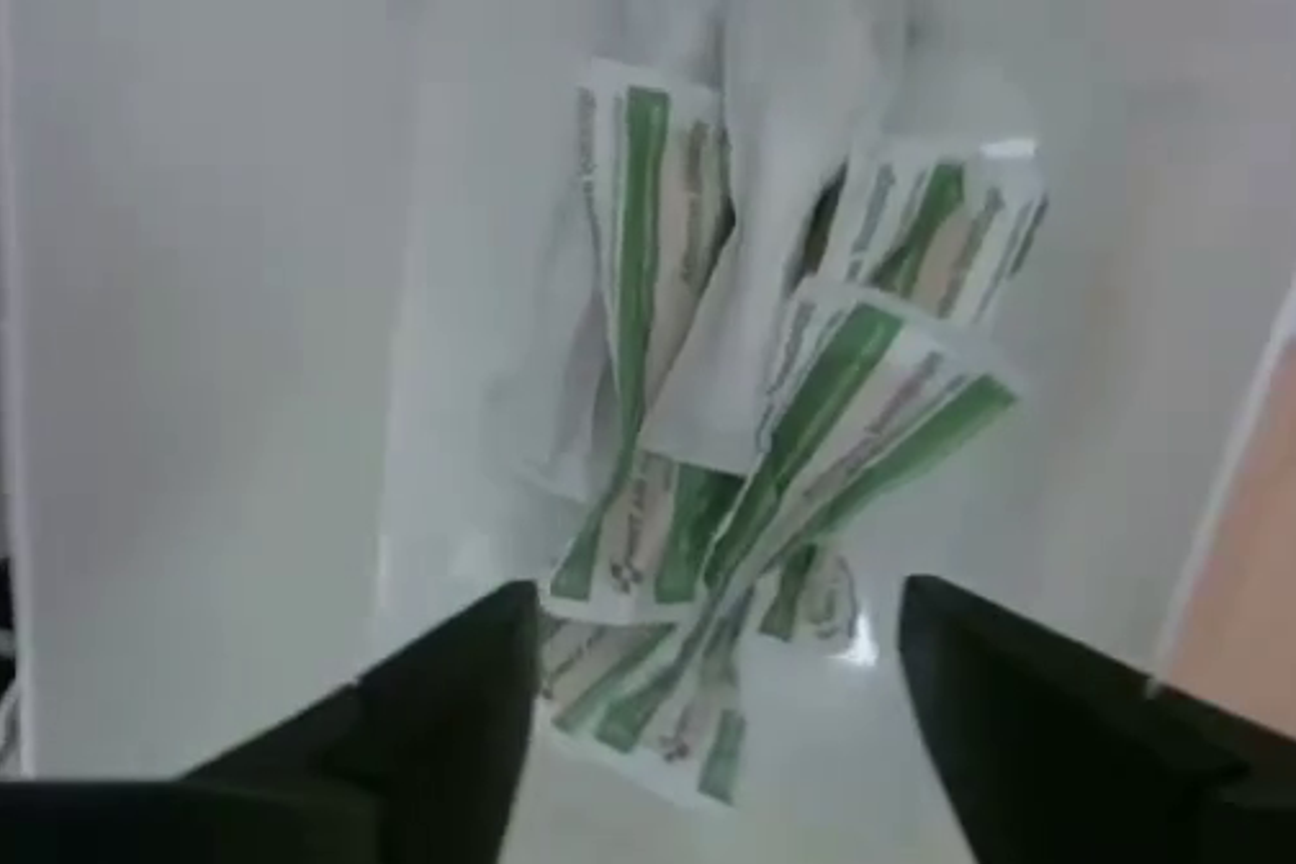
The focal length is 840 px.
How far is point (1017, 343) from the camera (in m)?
0.144
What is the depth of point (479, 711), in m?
0.079
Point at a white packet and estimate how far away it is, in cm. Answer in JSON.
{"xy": [659, 117], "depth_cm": 11.9}
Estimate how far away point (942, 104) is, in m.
0.137
